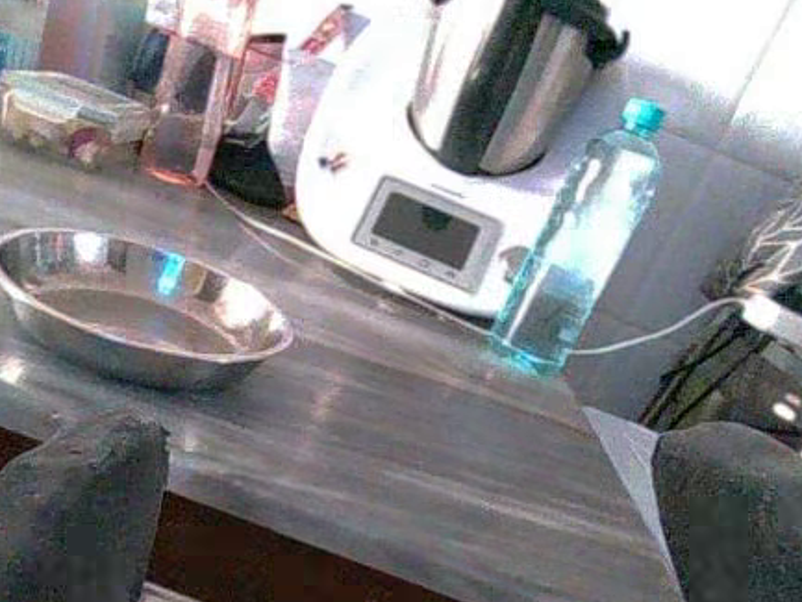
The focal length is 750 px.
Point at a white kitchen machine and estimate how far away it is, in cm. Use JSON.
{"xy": [421, 189], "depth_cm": 70.9}
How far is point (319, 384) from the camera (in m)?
0.44
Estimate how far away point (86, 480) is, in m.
0.08
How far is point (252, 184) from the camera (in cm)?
84.2
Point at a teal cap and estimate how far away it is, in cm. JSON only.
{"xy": [643, 115], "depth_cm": 57.4}
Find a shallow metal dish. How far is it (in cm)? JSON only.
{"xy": [141, 313], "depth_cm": 41.9}
